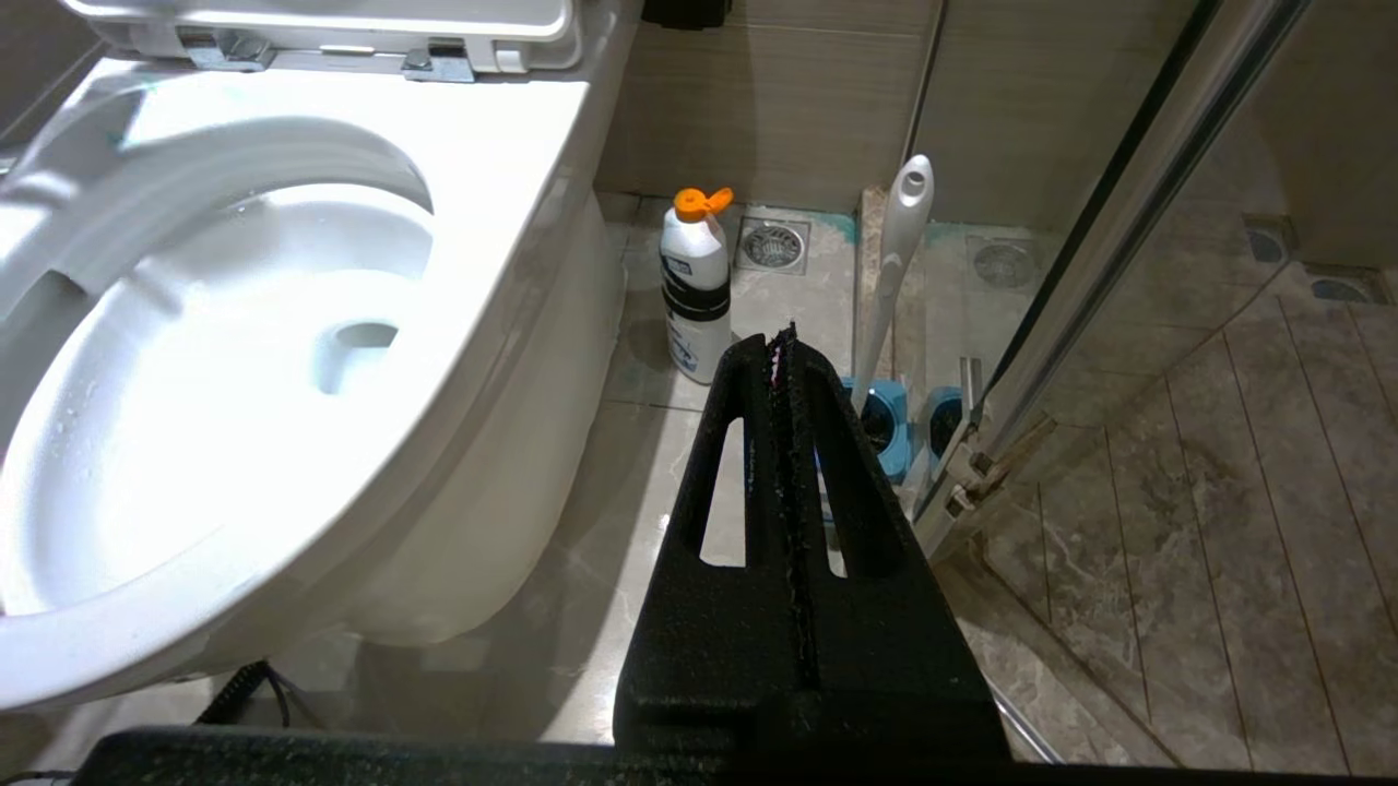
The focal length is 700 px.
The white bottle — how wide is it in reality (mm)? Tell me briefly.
Roughly 71 millimetres.
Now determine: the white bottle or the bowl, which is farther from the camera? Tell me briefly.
The white bottle, by depth.
